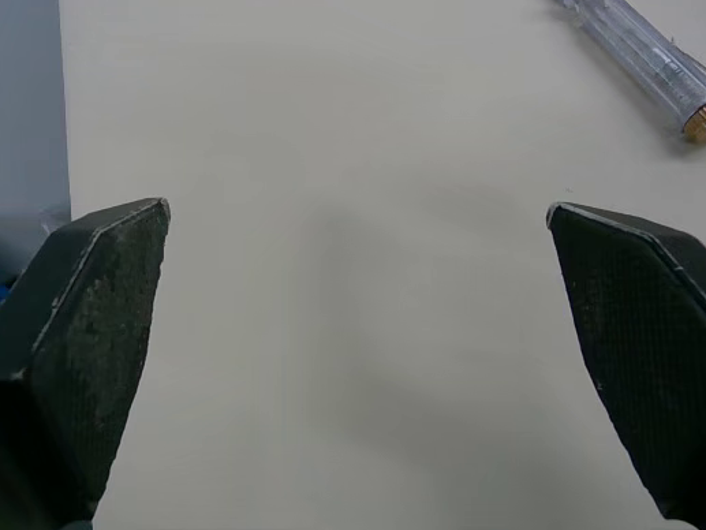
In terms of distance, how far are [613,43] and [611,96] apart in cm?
2.0

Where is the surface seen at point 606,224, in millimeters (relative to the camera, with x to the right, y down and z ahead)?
(38, -6, 81)

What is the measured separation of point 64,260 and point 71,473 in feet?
0.082

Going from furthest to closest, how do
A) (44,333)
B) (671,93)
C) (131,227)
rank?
(671,93) → (131,227) → (44,333)

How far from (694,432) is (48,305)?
7.6 cm

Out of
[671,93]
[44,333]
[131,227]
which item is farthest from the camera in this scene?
[671,93]

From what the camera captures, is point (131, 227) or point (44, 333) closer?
point (44, 333)

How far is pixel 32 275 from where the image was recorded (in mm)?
62

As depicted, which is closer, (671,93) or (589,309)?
(589,309)

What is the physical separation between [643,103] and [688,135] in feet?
0.055

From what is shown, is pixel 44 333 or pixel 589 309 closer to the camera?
pixel 44 333

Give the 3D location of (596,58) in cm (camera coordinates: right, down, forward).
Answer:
(7.6, -6.5, 16.6)

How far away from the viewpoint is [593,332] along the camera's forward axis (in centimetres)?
8.5

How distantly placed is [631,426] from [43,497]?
0.077m

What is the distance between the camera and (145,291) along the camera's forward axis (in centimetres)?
8.5

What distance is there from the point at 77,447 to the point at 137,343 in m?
0.021

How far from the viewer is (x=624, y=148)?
15.1 centimetres

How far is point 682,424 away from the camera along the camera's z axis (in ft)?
0.216

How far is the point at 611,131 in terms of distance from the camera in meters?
0.154

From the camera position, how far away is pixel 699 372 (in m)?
0.063

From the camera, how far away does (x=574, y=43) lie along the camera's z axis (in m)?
0.172

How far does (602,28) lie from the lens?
168mm

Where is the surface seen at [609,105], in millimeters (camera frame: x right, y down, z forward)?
(76, -47, 158)
